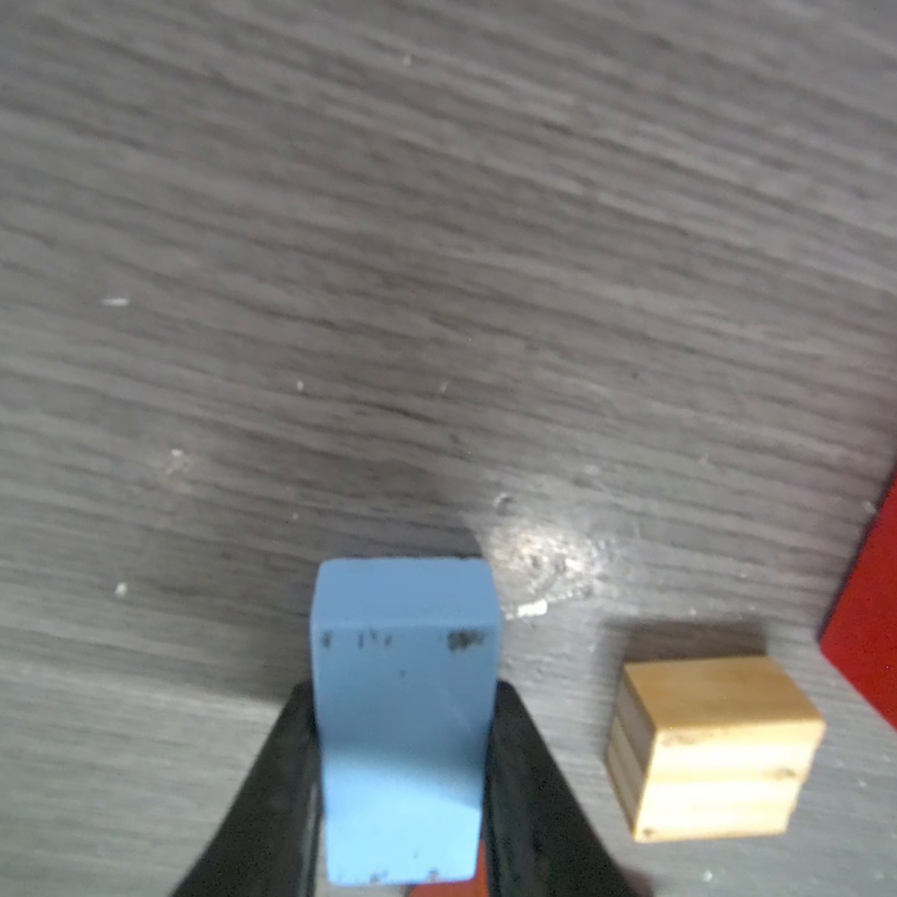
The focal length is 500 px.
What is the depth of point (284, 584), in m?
0.09
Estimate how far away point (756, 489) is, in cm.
8.5
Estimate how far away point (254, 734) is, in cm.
10.1
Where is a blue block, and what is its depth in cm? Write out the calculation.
Pixel: (403, 614)
Edge pixels: (317, 721), (490, 720)
Apparent size = sqrt((490 - 317)^2 + (721 - 720)^2) = 173 px
Real size: about 2.7 cm
Depth = focal length * real size / apparent size = 500 * 2.7 / 173 = 7.8 cm
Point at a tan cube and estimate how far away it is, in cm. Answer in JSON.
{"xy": [717, 730], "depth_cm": 8.7}
